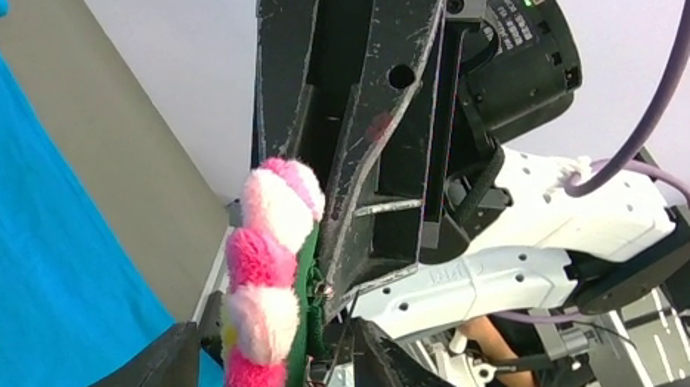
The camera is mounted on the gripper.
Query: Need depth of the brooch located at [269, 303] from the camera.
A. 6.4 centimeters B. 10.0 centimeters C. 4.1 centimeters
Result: B. 10.0 centimeters
